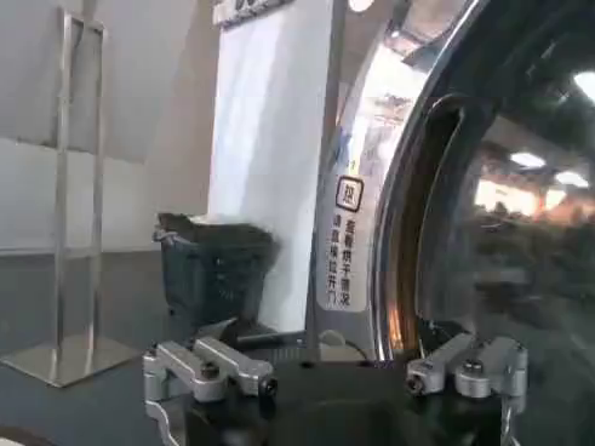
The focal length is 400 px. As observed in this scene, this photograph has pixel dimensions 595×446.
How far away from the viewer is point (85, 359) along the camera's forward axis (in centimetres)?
131.5

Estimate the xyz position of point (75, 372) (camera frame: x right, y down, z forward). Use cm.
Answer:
(-67.0, 45.3, 121.9)

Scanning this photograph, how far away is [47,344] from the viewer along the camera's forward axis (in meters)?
1.411

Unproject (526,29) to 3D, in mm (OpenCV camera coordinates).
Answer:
(134, -113, 230)

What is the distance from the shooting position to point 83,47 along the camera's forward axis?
1.227 m

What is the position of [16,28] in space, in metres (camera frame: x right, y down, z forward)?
(-0.753, -0.520, 1.103)

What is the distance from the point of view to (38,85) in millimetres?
1172

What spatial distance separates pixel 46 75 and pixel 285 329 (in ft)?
3.753

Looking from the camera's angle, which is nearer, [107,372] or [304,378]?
[304,378]

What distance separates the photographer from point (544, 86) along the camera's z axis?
23.8cm

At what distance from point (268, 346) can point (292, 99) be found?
970 mm

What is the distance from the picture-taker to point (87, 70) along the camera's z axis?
1.253 metres

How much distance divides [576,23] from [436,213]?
0.134 m

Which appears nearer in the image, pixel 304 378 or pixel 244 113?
pixel 304 378

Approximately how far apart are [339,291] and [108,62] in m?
1.309

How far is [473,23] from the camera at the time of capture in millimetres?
224

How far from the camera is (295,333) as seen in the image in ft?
3.403

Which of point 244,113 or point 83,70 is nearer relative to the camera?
point 83,70

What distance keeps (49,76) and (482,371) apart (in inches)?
54.77

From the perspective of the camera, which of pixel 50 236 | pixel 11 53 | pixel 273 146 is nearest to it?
pixel 11 53

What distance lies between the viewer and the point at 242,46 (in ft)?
5.988

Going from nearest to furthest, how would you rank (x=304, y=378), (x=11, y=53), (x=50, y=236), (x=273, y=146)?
(x=304, y=378) < (x=11, y=53) < (x=273, y=146) < (x=50, y=236)

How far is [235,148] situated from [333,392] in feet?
5.816
